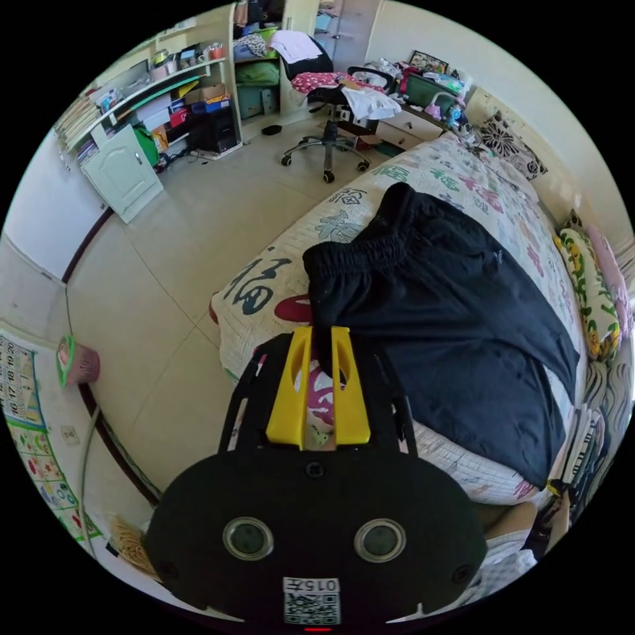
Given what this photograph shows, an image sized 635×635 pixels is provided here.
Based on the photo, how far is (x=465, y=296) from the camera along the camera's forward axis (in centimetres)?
24.9

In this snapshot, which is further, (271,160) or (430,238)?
(271,160)

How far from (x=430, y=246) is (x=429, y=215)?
0.260 feet

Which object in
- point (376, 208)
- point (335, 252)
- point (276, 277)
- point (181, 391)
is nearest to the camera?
point (335, 252)

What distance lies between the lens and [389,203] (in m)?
0.299

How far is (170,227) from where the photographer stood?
0.925m

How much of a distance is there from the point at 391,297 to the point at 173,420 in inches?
39.84

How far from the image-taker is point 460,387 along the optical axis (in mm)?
235

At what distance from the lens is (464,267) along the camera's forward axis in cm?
27.3

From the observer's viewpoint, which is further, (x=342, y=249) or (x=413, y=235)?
(x=413, y=235)

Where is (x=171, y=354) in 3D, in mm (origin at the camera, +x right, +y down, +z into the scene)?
(-713, 145, 721)

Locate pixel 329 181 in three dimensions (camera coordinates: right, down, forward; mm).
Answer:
(67, -982, 1059)

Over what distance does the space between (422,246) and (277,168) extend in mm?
1432

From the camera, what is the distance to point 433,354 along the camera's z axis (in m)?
0.235

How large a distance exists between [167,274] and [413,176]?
1.234 m

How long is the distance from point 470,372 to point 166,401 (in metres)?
1.110

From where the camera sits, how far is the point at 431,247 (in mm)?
275

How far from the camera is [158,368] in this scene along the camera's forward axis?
2.285ft

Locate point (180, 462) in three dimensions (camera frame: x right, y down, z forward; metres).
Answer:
(-0.672, 0.668, 0.591)

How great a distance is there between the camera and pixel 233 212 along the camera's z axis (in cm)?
96.8

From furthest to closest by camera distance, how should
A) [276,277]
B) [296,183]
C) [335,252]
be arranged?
[296,183] > [276,277] > [335,252]

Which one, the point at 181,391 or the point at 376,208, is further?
the point at 181,391

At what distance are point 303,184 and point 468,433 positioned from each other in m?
1.457
